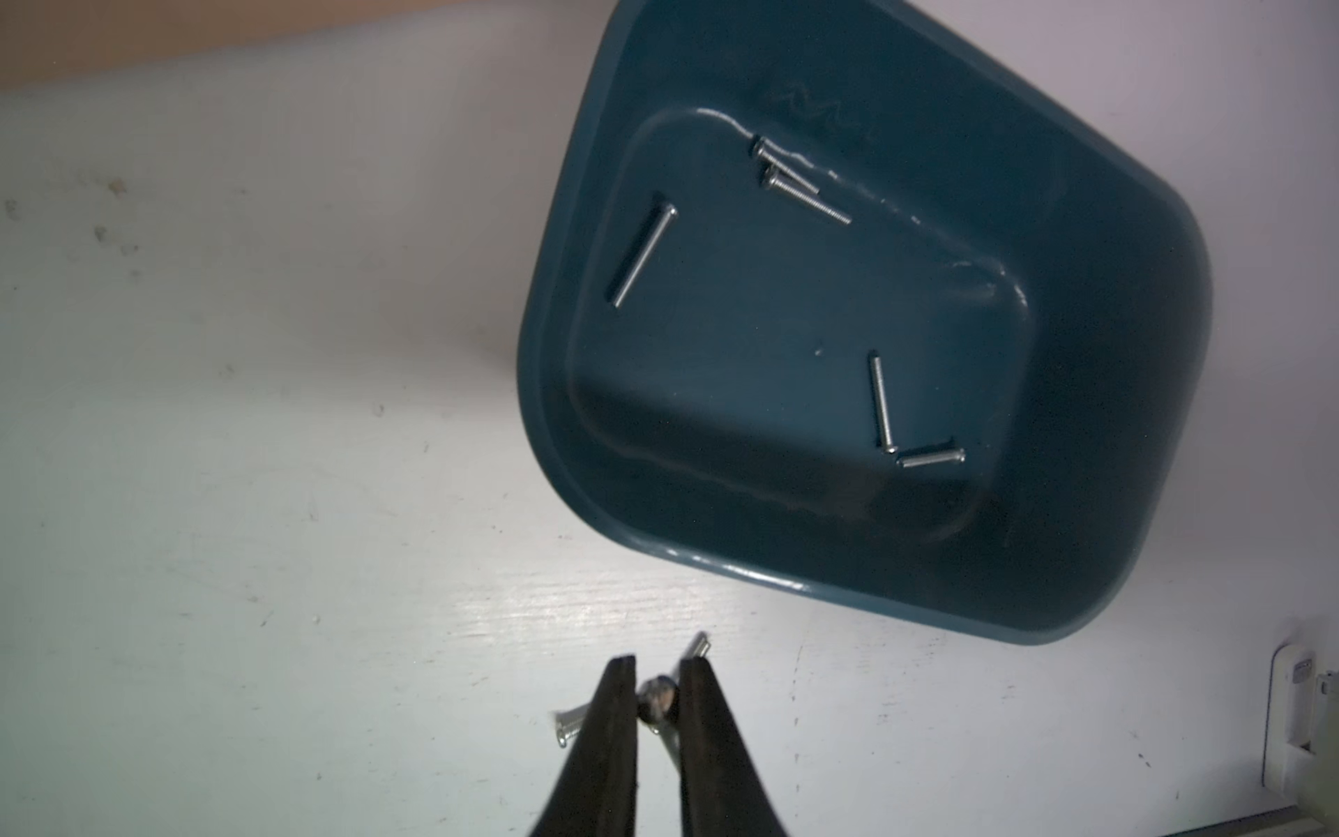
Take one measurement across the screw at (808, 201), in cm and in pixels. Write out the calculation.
Physical size ~ 3.6 cm
Edge pixels: (764, 172), (832, 218)
Apparent size = sqrt((832 - 764)**2 + (218 - 172)**2) = 82 px
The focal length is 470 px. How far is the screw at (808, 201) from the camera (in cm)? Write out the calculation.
Distance = focal length * physical size / apparent size = 470 * 3.6 / 82 = 20.6 cm
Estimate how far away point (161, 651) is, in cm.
16.3
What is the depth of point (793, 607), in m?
0.23
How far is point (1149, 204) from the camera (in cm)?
17.0
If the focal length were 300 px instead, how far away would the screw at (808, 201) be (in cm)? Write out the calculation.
Distance = focal length * physical size / apparent size = 300 * 3.6 / 82 = 13.2 cm
